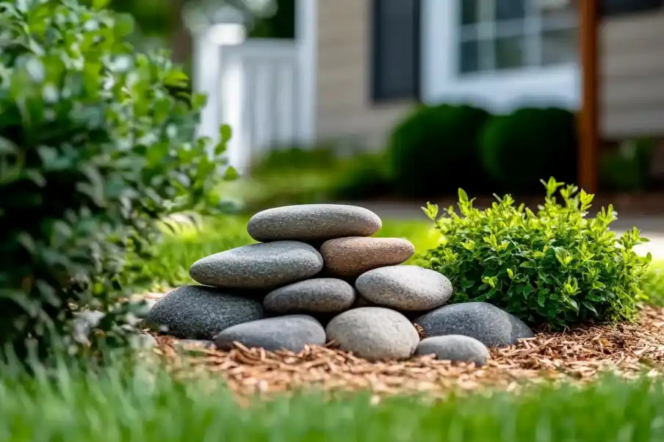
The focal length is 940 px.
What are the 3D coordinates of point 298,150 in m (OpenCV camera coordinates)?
(-0.46, -0.97, 13.07)

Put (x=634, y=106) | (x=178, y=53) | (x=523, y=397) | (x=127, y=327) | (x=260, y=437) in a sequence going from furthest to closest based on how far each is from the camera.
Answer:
1. (x=178, y=53)
2. (x=634, y=106)
3. (x=127, y=327)
4. (x=523, y=397)
5. (x=260, y=437)

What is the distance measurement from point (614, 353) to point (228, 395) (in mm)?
1727

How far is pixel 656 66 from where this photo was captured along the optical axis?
980 cm

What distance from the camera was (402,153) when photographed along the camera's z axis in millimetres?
10500

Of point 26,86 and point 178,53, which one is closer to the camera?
point 26,86

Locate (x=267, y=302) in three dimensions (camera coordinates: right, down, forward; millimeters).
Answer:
(-244, 309, 3582)

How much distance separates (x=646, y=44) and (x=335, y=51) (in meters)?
4.73

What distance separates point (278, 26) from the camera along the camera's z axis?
89.7 ft

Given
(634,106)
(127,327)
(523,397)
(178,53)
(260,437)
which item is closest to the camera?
(260,437)

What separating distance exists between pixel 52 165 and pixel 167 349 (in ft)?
3.17

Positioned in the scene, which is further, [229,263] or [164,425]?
[229,263]

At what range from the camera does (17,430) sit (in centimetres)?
229

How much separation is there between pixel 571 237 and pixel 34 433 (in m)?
2.52

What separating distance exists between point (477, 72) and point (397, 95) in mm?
1139

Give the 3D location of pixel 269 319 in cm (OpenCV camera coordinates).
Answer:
(-23, 36, 346)

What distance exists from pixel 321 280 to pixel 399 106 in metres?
8.76

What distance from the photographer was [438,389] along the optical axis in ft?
9.62

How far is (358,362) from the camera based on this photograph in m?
3.26

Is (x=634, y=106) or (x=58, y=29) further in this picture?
(x=634, y=106)

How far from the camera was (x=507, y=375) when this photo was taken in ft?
10.4

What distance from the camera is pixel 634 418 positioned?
2516mm

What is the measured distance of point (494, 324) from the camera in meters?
3.68
